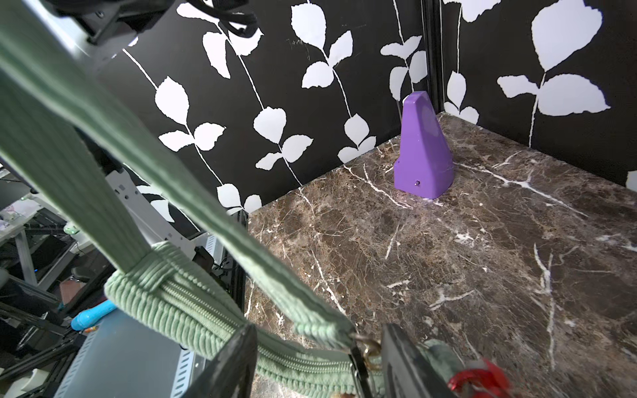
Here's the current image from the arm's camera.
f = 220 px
**Question:** Right or left: which way to slide the gripper toward the purple plastic wedge?
**Answer:** right

**Question:** How far in the gripper's pointing direction does the purple plastic wedge lie beyond the fingertips in centimetres?
**Answer:** 37.5

